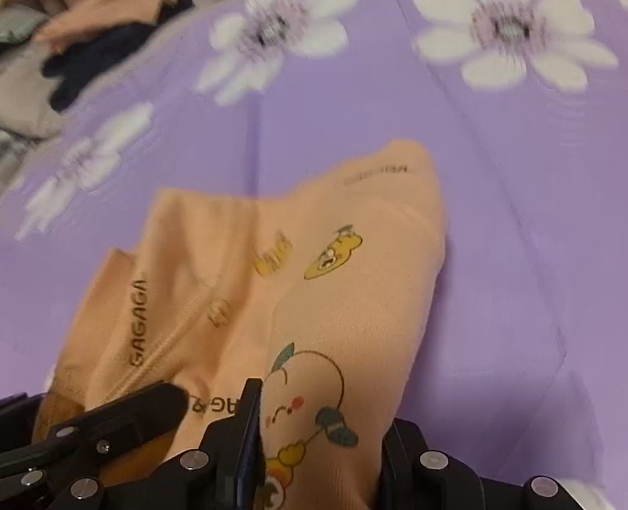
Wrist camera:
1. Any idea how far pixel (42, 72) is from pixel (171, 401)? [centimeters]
79.2 centimeters
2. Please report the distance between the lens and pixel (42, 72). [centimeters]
55.1 centimeters
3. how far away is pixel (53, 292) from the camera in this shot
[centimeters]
28.7 centimeters
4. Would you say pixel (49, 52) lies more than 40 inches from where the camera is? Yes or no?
no
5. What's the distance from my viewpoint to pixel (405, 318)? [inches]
3.9 inches
